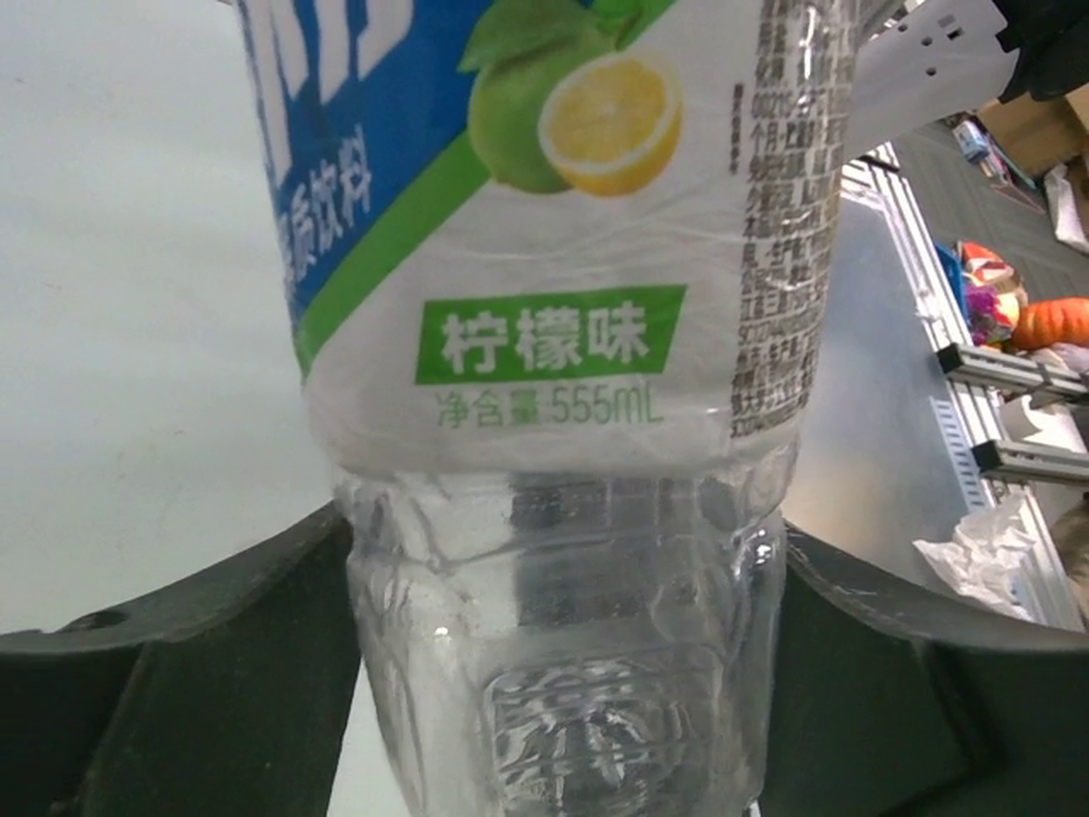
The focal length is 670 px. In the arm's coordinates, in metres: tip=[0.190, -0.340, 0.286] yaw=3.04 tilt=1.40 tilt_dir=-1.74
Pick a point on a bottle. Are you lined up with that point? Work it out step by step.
Bottle: pixel (553, 208)
Where the gripper would land, going straight down: (350, 663)
Gap right in the image: about -0.038 m (measured in the arm's xy plane; from this camera angle, the point appears right of the landing spot)
Gap up in the image: about -0.015 m (measured in the arm's xy plane; from this camera angle, the point appears above the landing spot)
Image right, in the arm's axes = (cos(yaw), sin(yaw)) = (cos(3.04), sin(3.04)) = (-0.995, 0.101)
Image up, in the arm's axes = (-sin(yaw), cos(yaw)) = (-0.101, -0.995)
Move = gap right * image right + gap up * image up = -0.038 * (-0.995, 0.101) + (-0.015) * (-0.101, -0.995) = (0.039, 0.011) m
Target = tip + move = (0.190, -0.340) + (0.039, 0.011) = (0.229, -0.329) m
Distance to move = sqrt(0.039^2 + 0.011^2) = 0.041 m
Lined up (within 0.02 m)? 0.041 >= 0.02, so no
